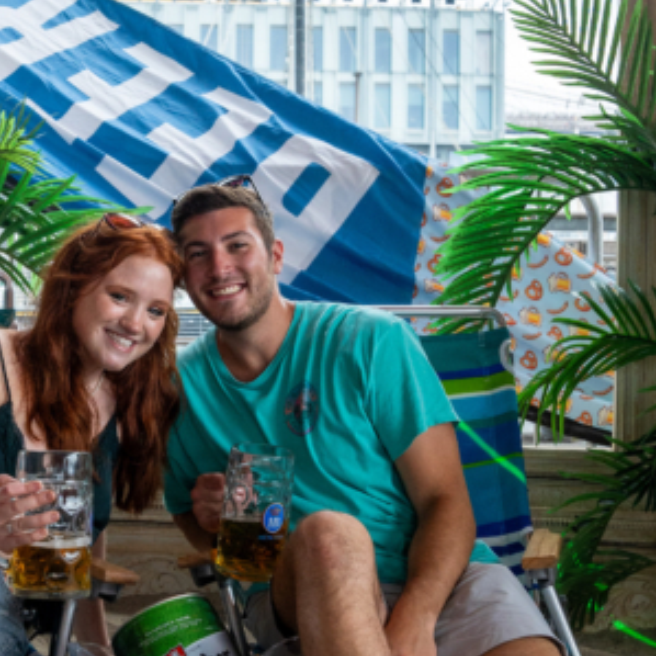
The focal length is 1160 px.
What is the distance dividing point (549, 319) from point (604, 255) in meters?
0.51

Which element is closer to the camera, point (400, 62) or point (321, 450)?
point (321, 450)

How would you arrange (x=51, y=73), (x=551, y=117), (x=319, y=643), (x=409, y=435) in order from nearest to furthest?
(x=319, y=643) → (x=409, y=435) → (x=551, y=117) → (x=51, y=73)

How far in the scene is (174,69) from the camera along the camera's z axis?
16.3 ft

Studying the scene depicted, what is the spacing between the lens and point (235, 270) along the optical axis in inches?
79.7

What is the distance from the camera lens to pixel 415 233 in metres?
4.73

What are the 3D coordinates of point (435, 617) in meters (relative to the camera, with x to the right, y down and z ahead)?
(0.16, 0.45, 1.82)

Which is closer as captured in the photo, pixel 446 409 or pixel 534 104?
pixel 446 409

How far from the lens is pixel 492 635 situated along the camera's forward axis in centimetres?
182

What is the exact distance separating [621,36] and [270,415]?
1.59 m

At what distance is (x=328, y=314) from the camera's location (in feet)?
6.96

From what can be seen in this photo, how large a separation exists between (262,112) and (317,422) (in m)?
3.09

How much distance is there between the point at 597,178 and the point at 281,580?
162 cm

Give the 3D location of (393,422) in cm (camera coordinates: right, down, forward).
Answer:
(11, 16, 202)

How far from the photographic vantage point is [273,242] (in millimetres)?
2125

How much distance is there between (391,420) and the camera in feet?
6.64

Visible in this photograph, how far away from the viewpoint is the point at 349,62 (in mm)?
14439

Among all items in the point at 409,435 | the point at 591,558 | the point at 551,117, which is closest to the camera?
the point at 409,435

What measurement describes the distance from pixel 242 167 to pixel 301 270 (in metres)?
0.55

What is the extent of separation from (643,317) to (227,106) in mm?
2357

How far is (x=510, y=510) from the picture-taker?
2.46 m

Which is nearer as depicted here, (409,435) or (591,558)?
(409,435)

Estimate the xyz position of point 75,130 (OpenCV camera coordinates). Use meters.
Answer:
(-1.03, -0.80, 4.63)
